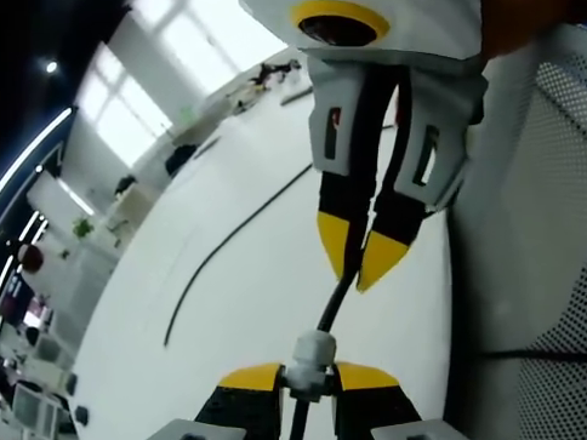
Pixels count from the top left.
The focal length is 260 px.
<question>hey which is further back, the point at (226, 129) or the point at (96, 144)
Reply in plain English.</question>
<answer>The point at (96, 144) sits farther back.</answer>
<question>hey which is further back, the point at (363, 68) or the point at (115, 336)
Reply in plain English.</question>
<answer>The point at (115, 336) sits farther back.</answer>
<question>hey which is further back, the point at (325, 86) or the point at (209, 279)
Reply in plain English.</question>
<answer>The point at (209, 279) sits farther back.</answer>
